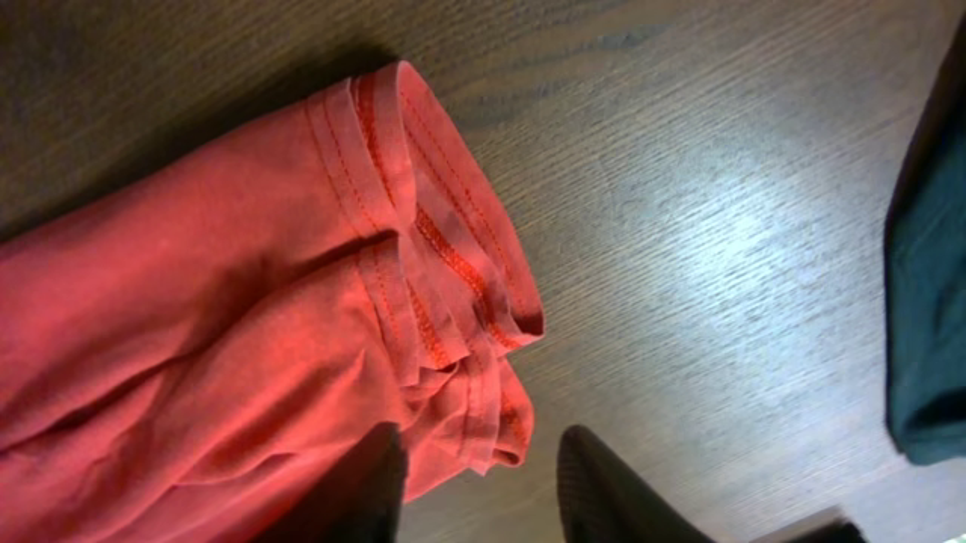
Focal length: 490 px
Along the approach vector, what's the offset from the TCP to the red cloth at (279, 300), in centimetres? 7.1
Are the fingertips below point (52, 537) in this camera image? no
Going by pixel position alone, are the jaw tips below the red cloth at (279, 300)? yes
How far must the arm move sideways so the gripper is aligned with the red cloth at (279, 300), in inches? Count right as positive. -2.6
